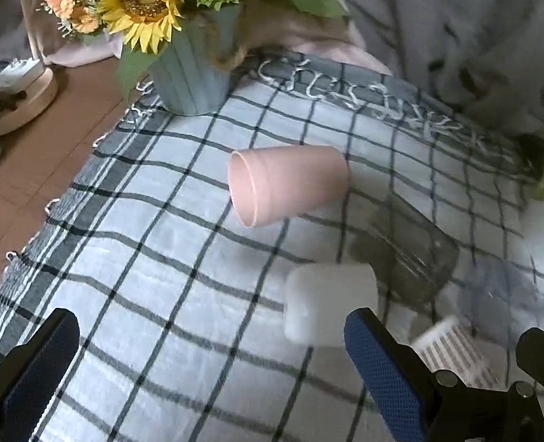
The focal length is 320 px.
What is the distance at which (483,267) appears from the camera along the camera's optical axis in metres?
0.275

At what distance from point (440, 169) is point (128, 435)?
0.468 metres

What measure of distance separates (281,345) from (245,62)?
401 millimetres

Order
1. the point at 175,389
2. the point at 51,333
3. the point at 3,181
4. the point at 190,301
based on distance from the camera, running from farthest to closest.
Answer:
1. the point at 3,181
2. the point at 190,301
3. the point at 175,389
4. the point at 51,333

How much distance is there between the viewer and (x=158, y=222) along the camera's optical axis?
0.309 meters

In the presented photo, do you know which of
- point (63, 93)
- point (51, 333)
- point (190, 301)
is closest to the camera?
point (51, 333)

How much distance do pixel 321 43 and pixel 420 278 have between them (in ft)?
1.193

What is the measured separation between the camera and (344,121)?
0.433m

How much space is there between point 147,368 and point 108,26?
301 millimetres

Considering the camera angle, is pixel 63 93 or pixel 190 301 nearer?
pixel 190 301

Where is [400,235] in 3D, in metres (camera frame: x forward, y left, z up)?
(0.335, -0.141, -0.016)

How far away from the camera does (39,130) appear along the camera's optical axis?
0.385 metres

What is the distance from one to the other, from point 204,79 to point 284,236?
0.214 m

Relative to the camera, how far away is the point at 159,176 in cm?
34.5

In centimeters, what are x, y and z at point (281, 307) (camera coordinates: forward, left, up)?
(27.8, -1.0, -7.6)

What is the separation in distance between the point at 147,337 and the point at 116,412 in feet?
0.236

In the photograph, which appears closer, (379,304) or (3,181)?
(379,304)

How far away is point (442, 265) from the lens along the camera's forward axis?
1.054 feet

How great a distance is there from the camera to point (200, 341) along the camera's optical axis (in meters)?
0.252

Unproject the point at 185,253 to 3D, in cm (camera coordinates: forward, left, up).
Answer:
(29.4, 8.1, -3.1)

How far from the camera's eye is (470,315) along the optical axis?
290mm

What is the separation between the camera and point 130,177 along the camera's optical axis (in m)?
0.342

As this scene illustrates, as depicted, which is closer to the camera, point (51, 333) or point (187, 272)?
point (51, 333)
